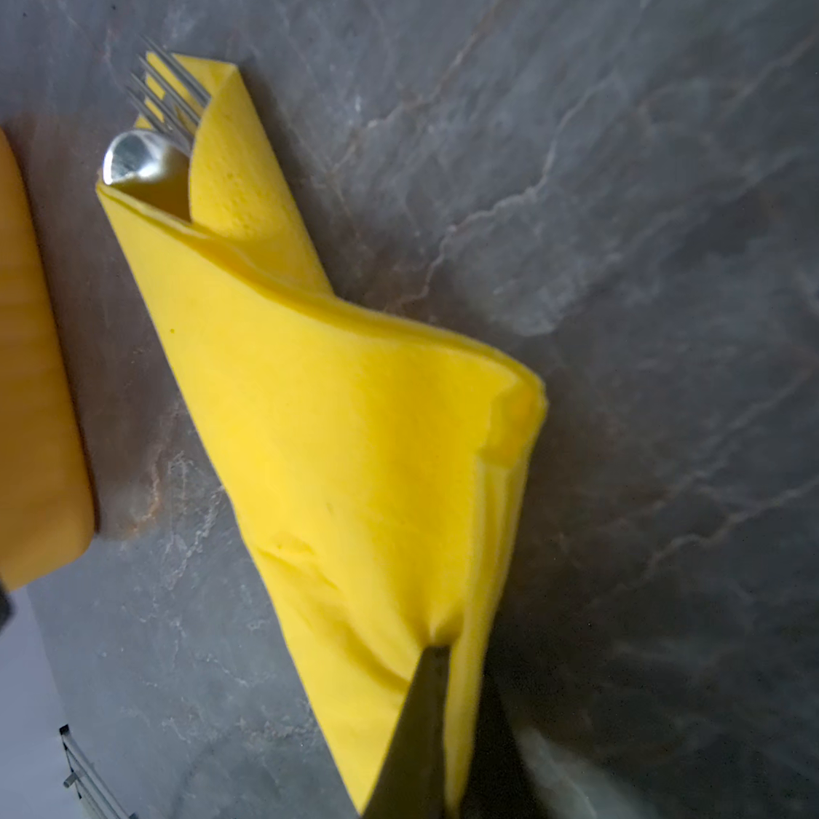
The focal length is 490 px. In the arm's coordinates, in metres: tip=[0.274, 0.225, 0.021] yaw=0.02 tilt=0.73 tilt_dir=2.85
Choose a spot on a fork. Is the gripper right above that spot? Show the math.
Fork: at (172, 113)
Going straight down, the gripper lands at: (471, 645)
Offset right in the picture ≈ -0.099 m
Offset up in the picture ≈ 0.106 m
Picture right, in the arm's axes = (cos(yaw), sin(yaw)) = (cos(0.02), sin(0.02)) = (1.000, 0.020)
Picture up, in the arm's axes = (-sin(yaw), cos(yaw)) = (-0.020, 1.000)
Move = offset right × picture right + offset up × picture up = -0.099 × (1.000, 0.020) + 0.106 × (-0.020, 1.000) = (-0.101, 0.104) m
New position = tip + move = (0.274, 0.225) + (-0.101, 0.104) = (0.173, 0.329) m
Length of the move = √((-0.101)² + 0.104²) = 0.145 m
Lined up (within 0.02 m)? 0.145 ≥ 0.02, so no
